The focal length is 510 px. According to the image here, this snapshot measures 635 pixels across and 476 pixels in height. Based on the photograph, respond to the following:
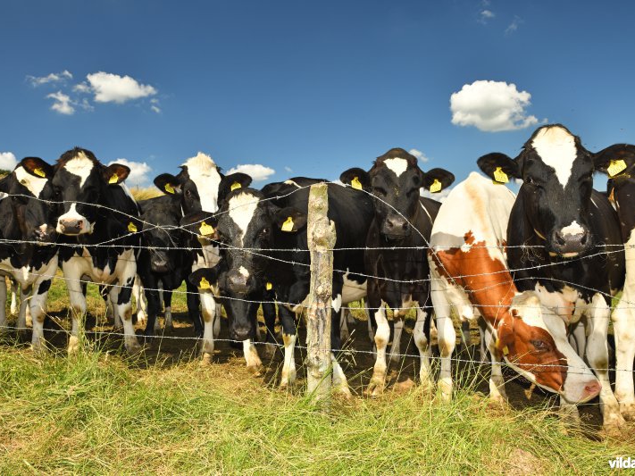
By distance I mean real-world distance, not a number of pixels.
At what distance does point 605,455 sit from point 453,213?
305cm

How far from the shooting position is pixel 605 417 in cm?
491

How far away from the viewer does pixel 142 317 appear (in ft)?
33.8

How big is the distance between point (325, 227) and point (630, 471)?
282 cm

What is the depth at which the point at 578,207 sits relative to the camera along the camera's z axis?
4.84 metres

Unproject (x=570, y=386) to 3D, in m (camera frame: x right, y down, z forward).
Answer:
(2.15, 1.26, 4.31)

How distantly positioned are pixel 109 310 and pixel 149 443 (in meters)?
7.34

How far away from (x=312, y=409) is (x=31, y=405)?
232 centimetres

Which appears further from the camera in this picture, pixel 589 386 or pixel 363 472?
pixel 589 386

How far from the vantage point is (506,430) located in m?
3.69

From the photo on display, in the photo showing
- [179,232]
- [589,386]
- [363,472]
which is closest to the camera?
[363,472]

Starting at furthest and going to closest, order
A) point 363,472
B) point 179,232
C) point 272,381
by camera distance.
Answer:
point 179,232 → point 272,381 → point 363,472

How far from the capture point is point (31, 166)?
6654 millimetres

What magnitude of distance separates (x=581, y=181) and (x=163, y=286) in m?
6.61

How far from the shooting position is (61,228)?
5.97 metres

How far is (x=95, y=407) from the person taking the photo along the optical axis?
4157 millimetres

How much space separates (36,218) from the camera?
658 cm

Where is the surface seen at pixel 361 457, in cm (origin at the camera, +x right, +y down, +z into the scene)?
(29, 146, 337)

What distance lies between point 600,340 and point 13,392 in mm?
5660

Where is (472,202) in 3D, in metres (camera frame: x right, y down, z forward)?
(1.85, -0.43, 6.07)

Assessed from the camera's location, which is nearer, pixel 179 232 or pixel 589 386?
pixel 589 386

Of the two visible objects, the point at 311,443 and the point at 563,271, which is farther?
the point at 563,271

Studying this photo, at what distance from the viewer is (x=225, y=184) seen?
8.26m
